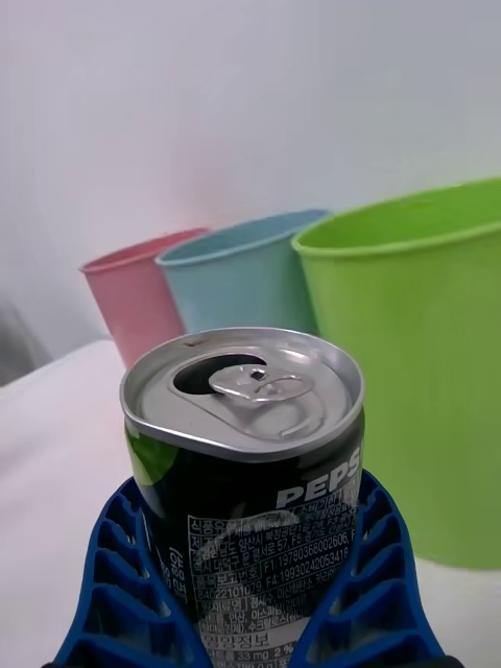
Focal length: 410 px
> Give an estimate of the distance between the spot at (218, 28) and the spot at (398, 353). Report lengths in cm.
38.3
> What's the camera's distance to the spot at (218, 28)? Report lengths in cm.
40.6
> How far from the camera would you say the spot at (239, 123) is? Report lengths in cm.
44.0
